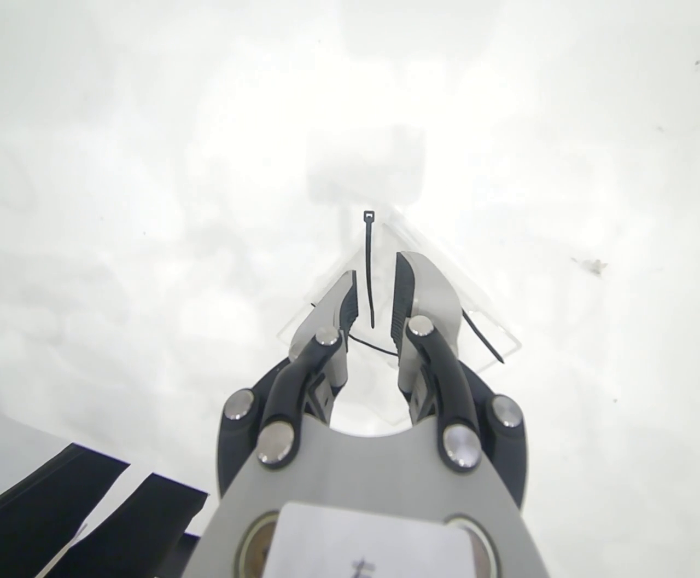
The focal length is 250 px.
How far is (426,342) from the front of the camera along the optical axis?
8.0cm

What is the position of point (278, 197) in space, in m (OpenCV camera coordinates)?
(-0.057, -0.045, 0.150)

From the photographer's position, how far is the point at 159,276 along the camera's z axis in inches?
7.25

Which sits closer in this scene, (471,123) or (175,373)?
(471,123)

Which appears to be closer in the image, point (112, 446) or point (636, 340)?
point (636, 340)

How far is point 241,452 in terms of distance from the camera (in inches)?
2.38

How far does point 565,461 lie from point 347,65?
31.2cm

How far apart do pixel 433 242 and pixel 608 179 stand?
90 millimetres

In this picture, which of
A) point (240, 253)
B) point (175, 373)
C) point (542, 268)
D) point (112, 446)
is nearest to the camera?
point (542, 268)

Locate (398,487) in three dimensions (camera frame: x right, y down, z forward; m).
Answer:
(0.006, 0.046, 0.051)

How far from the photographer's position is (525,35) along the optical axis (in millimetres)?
108

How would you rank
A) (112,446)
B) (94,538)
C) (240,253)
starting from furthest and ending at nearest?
(94,538) > (112,446) > (240,253)

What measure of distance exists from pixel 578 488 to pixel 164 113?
0.404m

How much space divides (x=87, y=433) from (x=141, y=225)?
30.6 centimetres

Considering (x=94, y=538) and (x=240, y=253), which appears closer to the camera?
(x=240, y=253)

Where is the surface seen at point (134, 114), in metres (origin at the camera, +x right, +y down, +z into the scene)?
(-0.140, -0.092, 0.144)

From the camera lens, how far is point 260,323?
0.187 m

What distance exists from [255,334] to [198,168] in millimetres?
122

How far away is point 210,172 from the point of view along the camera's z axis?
150mm

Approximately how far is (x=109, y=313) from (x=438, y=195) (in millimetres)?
280

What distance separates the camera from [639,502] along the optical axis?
0.198 m

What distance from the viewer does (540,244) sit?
13.8cm

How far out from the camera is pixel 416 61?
117mm
